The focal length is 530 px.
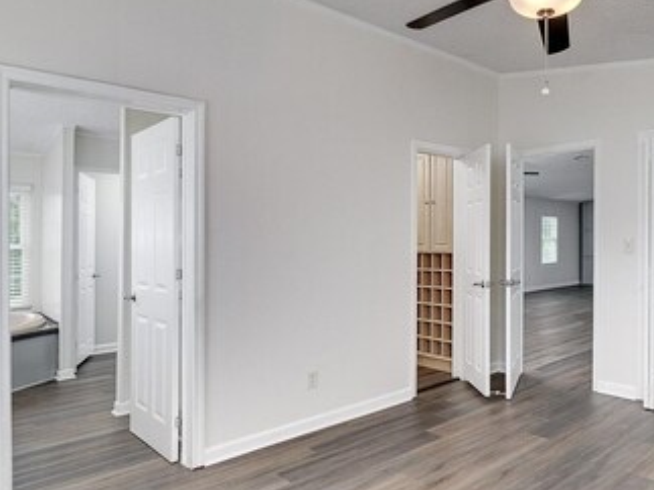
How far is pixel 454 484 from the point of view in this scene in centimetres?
292

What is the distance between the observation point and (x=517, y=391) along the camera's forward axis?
4449mm

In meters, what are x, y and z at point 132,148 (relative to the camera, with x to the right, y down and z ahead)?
(-1.31, -0.70, 4.20)

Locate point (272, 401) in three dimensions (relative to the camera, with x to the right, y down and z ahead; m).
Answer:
(-0.30, 1.01, 3.64)

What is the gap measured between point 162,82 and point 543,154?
3.19m

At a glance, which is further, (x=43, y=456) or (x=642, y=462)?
(x=43, y=456)

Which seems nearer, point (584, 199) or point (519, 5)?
point (519, 5)

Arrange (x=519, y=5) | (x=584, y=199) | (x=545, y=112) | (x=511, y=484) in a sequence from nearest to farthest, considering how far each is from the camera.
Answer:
(x=519, y=5)
(x=511, y=484)
(x=545, y=112)
(x=584, y=199)

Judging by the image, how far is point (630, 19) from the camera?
309cm

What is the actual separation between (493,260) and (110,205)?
15.4 feet

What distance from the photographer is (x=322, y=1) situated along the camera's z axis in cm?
354

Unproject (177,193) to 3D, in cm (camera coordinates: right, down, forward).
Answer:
(-82, -31, 342)

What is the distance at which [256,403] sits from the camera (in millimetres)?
3574

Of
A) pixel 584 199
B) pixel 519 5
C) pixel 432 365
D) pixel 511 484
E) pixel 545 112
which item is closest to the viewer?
pixel 519 5

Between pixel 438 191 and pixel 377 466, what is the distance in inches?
123

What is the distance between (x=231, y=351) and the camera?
347cm

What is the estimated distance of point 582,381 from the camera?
4577mm

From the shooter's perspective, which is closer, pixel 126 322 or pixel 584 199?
pixel 126 322

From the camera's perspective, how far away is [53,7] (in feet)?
9.54

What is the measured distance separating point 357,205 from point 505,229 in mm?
1504

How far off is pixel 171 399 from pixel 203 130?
1.63 meters

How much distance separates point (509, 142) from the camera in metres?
4.78

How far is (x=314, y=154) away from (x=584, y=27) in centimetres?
208
